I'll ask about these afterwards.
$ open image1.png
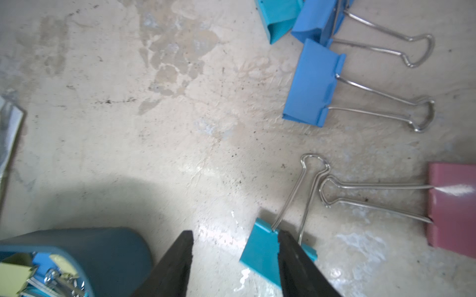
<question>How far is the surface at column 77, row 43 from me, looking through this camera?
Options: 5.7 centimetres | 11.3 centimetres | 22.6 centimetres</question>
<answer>22.6 centimetres</answer>
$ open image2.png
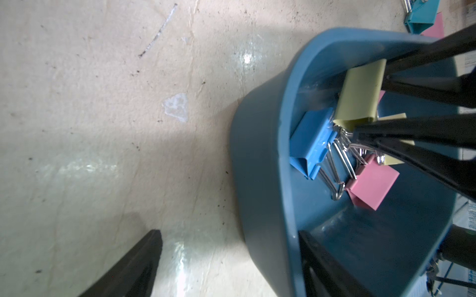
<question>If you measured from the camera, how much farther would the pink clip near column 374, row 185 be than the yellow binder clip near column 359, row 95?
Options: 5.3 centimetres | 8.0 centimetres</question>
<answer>5.3 centimetres</answer>
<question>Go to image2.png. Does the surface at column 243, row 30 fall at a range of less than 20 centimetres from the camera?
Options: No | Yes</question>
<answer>Yes</answer>
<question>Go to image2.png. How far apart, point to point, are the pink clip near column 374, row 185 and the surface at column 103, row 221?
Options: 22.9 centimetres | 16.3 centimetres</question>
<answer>22.9 centimetres</answer>
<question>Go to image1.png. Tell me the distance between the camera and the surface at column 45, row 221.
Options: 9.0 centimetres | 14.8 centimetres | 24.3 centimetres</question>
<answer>24.3 centimetres</answer>
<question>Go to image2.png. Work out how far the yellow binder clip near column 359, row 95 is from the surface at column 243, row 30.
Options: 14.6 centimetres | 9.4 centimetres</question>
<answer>9.4 centimetres</answer>
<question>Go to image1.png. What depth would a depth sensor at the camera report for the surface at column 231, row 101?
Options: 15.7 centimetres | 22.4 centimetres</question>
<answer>15.7 centimetres</answer>
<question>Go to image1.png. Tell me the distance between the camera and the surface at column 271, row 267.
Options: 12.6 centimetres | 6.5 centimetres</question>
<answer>12.6 centimetres</answer>
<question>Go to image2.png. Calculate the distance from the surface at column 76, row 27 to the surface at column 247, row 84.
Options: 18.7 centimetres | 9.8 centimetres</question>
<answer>9.8 centimetres</answer>
